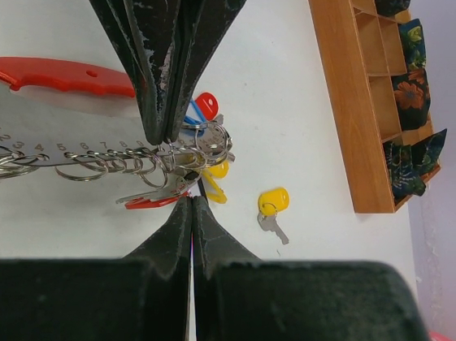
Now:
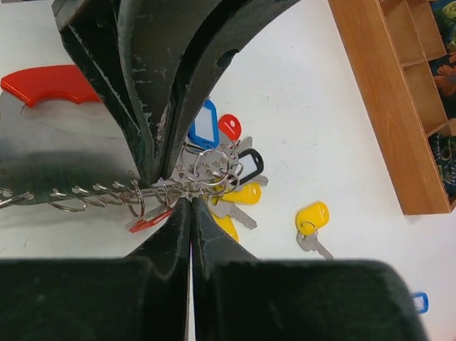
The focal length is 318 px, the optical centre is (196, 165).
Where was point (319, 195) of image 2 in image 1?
[281, 181]
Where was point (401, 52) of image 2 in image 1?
[368, 64]
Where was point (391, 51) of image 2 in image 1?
[360, 60]
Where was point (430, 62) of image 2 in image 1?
[392, 77]
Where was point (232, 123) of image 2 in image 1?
[210, 101]
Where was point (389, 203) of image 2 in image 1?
[343, 199]
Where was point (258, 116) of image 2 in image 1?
[235, 100]
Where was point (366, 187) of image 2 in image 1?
[325, 182]
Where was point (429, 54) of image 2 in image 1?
[392, 70]
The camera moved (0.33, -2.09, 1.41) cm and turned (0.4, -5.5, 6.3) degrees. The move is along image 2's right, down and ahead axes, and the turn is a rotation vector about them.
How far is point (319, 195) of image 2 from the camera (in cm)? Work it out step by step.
Same point in image 1: (281, 181)
Lens distortion: small
With the camera's turn undone = (281, 181) rotated by (-0.4, 5.5, -6.3) degrees = (316, 172)
Shift in y = 172 - 195 = -23 px
Pixels from centre = 172 - 165 = 7 px
Depth = (focal length * move down - pixels from centre * move ahead) / shift = (318 * (-2.09) - 7 * 1.41) / (-23) = (-664.62 - 9.87) / (-23) = -674.49 / (-23) = 29.3 cm
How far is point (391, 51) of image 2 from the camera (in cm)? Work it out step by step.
Same point in image 1: (360, 60)
Lens distortion: small
With the camera's turn undone = (360, 60) rotated by (-0.4, 5.5, -6.3) degrees = (387, 37)
Shift in y = 37 - 51 = -14 px
Pixels from centre = 37 - 165 = -128 px
Depth = (focal length * move down - pixels from centre * move ahead) / shift = (318 * (-2.09) - (-128) * 1.41) / (-14) = (-664.62 - (-180.48)) / (-14) = -484.14 / (-14) = 34.6 cm
